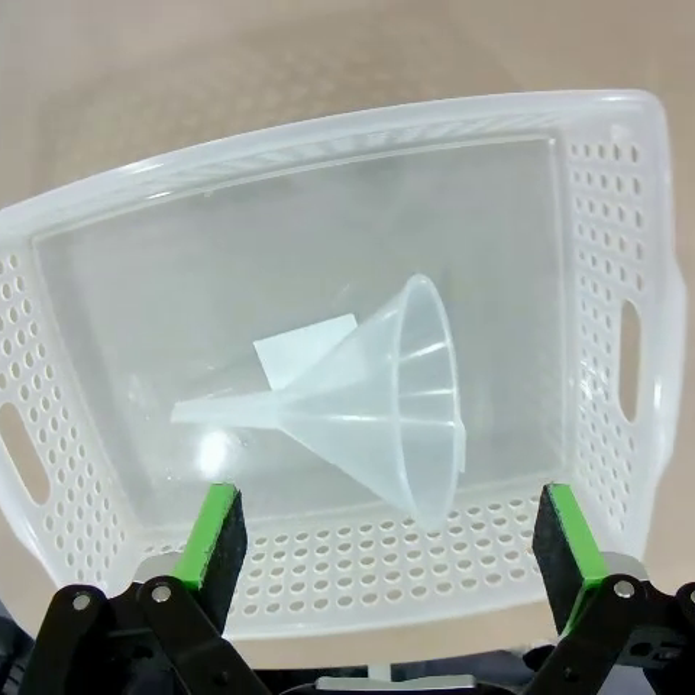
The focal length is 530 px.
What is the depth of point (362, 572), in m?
0.249
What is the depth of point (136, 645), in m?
0.091
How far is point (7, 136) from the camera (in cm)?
20.4
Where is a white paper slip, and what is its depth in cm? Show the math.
Position in the image: (298, 352)
Opposite edges: (262, 367), (341, 340)
Size in the image = √((341 − 262)² + (367 − 340)²) = 83 px
Physical size ≈ 4.1 cm
Depth = focal length × physical size / size in the image = 530 × 4.1 / 83 = 26.2 cm
